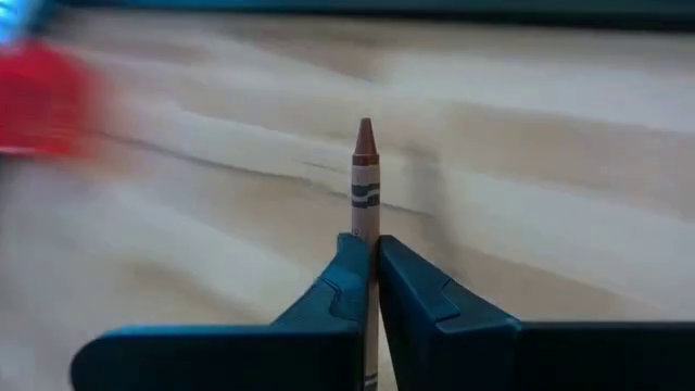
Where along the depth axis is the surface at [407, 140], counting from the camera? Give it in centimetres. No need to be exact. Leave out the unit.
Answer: 23
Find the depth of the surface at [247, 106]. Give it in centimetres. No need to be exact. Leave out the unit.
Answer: 29
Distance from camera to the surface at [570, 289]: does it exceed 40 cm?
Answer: Nope.
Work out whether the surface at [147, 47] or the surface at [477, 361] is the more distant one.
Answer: surface at [147, 47]
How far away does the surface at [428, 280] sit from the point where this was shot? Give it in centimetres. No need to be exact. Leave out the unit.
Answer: 7
